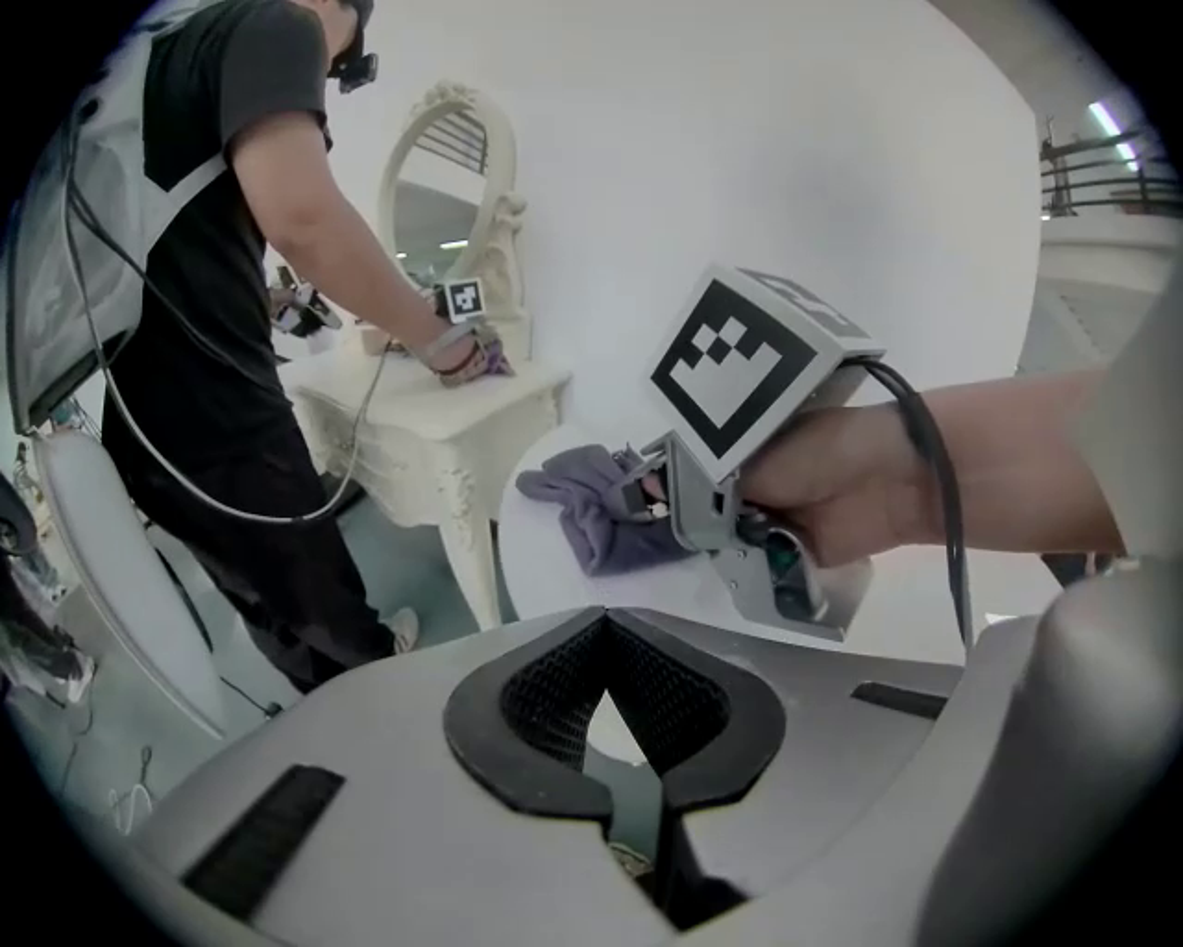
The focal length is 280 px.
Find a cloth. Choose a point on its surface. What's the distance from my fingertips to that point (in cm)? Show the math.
Where the fingertips would meet: at (616, 601), depth ≈ 11.0 cm
Cloth: at (577, 478), depth ≈ 22.8 cm
Forward = object depth − fingertip depth = 22.8 − 11.0 = 11.8 cm
Right of the fingertips ≈ -2.4 cm
Down from the fingertips ≈ -5.0 cm
Straight-line distance = √(forward² + right² + down²) = √(11.8² + (-2.4)² + (-5.0)²) = 13.0 cm
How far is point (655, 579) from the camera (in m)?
0.19
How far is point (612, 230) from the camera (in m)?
0.50
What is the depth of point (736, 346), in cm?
10.4
